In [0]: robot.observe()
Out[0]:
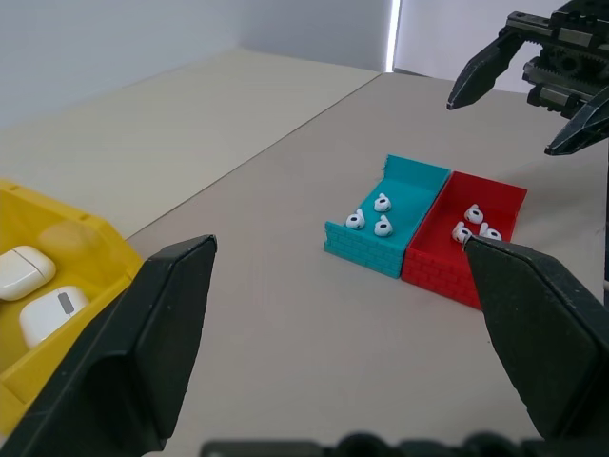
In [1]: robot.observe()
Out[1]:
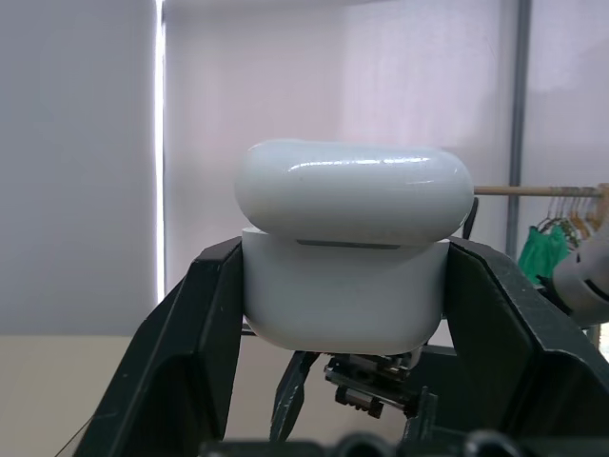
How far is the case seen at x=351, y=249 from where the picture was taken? 8.8 cm
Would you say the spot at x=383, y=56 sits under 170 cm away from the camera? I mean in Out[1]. yes
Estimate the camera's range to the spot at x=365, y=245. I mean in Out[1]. 8.7 cm
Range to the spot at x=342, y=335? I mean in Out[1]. 9.0 cm
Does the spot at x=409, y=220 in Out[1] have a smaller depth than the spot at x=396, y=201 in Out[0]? yes
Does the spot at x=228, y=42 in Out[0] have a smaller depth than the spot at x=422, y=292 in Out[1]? no
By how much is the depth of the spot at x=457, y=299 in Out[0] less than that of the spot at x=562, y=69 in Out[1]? 62.7 cm
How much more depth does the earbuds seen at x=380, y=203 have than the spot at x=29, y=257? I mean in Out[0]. 8.1 cm
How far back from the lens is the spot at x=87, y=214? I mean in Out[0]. 24.6 cm
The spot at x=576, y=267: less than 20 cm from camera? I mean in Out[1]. no
